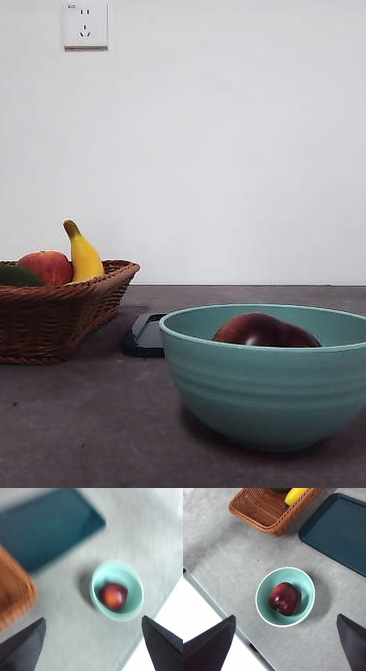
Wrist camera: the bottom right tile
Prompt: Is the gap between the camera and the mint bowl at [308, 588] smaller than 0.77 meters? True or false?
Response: true

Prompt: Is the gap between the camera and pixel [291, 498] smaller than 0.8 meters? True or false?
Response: true

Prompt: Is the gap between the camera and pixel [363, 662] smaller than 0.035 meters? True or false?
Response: false

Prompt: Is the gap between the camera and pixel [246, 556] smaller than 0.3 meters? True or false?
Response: false

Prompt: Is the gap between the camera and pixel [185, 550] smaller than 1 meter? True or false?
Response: true

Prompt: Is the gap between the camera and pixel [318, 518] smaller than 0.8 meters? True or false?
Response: true

